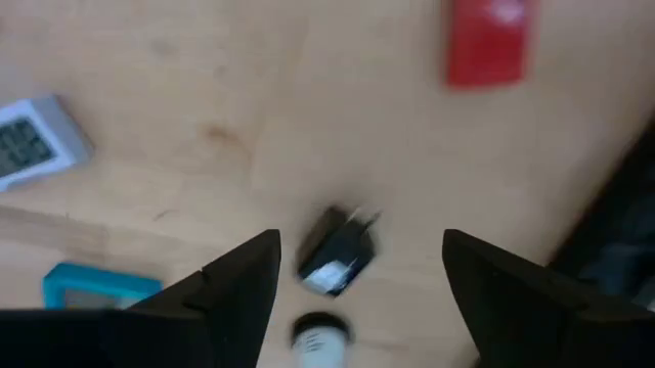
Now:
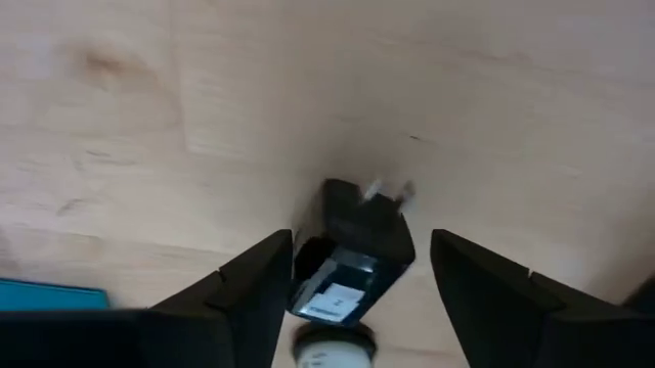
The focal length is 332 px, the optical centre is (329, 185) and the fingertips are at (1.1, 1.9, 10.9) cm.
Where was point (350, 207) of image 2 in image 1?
[340, 225]
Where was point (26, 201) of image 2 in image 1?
[134, 211]
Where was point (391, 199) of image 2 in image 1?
[364, 222]
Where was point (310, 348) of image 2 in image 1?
[306, 331]
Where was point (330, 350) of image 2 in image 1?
[321, 331]
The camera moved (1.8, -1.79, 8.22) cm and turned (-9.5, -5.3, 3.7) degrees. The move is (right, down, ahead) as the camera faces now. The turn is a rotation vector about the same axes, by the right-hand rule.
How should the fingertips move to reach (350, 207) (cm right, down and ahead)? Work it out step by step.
Same point in image 1: (340, 225)
Lens distortion: small
Corrected for the turn = (340, 225) rotated by (9.5, 5.3, -3.7) degrees = (372, 168)
Shift in y = 168 - 207 = -39 px
Pixels from centre = 168 - 185 = -17 px
Depth = (focal length × move down - pixels from centre × move ahead) / shift = (332 × (-1.79) - (-17) × 8.22) / (-39) = (-594.28 - (-139.74)) / (-39) = -454.54 / (-39) = 11.7 cm
Right of the camera = (x - centre x) × depth / focal length = (350 - 329) × 11.7 / 332 = 0.7 cm
Down from the camera = (y - centre y) × depth / focal length = (207 - 185) × 11.7 / 332 = 0.8 cm
Offset = (right, down, depth) - fingertips = (0.7, 0.8, 11.7) - (1.1, 1.9, 10.9) = (-0.4, -1.1, 0.8) cm
Between the fingers? maybe
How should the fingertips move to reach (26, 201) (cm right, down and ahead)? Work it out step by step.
Same point in image 1: (134, 211)
Lens distortion: small
Corrected for the turn = (134, 211) rotated by (9.5, 5.3, -3.7) degrees = (174, 167)
Shift in x = 174 - 26 = 148 px
Pixels from centre = 174 - 329 = -155 px
Depth = (focal length × move right - pixels from centre × move ahead) / shift = (332 × 1.8 - (-155) × 8.22) / 148 = (597.6 - (-1274.1)) / 148 = 1871.7 / 148 = 12.6 cm
Right of the camera = (x - centre x) × depth / focal length = (26 - 329) × 12.6 / 332 = -11.5 cm
Down from the camera = (y - centre y) × depth / focal length = (201 - 185) × 12.6 / 332 = 0.6 cm
Offset = (right, down, depth) - fingertips = (-11.5, 0.6, 12.6) - (1.1, 1.9, 10.9) = (-12.6, -1.3, 1.7) cm
Between the fingers? no
